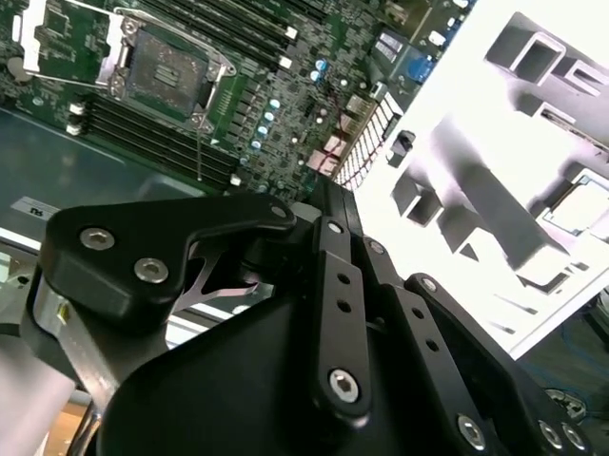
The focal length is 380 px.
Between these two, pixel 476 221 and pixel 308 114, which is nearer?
pixel 308 114

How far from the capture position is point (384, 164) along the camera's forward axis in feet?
0.637

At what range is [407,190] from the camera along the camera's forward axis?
1.194 feet

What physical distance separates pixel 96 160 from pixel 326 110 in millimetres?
212

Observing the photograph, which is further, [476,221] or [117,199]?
[476,221]

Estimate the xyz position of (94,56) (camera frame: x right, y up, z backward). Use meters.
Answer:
(-0.175, 0.142, -0.313)

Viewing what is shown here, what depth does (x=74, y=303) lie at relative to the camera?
0.073m

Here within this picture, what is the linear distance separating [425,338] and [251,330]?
0.132ft

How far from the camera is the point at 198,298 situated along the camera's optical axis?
103 mm

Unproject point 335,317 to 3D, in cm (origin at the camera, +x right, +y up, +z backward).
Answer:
(0.7, -2.0, -8.0)

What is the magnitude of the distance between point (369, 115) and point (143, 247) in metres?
0.251

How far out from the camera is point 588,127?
34.1 centimetres

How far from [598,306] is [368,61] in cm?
121.0

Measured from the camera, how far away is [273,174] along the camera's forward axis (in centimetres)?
36.4

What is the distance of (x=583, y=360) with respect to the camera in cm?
173.0

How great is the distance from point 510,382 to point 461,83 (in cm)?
13.4

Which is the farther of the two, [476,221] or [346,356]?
[476,221]

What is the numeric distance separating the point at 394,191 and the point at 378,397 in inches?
12.98

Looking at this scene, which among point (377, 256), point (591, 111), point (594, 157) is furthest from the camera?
point (594, 157)

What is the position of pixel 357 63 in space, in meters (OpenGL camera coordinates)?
(0.044, 0.133, -0.308)

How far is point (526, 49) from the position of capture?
0.910 ft

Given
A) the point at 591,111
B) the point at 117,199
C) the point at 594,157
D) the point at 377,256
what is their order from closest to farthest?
the point at 377,256
the point at 117,199
the point at 591,111
the point at 594,157

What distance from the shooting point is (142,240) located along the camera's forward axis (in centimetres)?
8.1
